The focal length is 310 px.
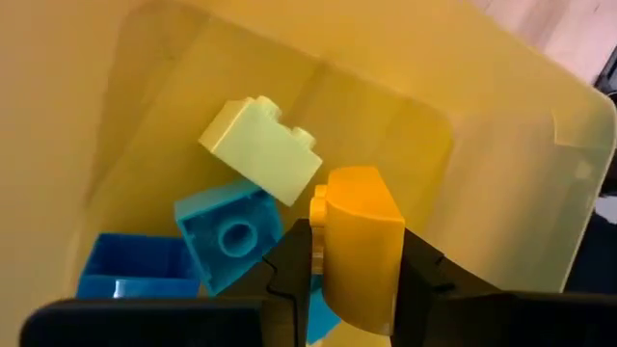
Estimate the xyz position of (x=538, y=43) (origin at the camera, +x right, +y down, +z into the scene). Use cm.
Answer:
(13.8, -8.0, 18.7)

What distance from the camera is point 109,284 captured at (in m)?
0.086

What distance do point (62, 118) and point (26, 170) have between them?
0.065ft

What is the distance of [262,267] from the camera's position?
0.230ft

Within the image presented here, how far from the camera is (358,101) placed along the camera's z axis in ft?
0.469

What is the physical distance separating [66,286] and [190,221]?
56mm

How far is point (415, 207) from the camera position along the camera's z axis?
174mm

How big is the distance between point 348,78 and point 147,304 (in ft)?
0.403

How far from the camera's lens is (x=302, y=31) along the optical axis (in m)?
0.125

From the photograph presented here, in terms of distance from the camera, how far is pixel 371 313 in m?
0.079

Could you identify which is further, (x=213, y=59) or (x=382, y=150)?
(x=382, y=150)

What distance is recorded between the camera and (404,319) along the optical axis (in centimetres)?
7.3

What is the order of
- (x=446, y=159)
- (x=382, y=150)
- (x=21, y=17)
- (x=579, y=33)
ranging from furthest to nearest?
(x=579, y=33) → (x=446, y=159) → (x=382, y=150) → (x=21, y=17)

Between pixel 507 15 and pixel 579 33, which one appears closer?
pixel 507 15

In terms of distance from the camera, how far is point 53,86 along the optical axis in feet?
0.314

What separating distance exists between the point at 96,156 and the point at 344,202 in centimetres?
8.5

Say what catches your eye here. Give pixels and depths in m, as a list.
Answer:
- yellow tray (501, 145): 0.195 m
- pale yellow brick (261, 148): 0.097 m

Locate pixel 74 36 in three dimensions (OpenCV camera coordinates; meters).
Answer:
(-0.073, -0.043, 0.095)
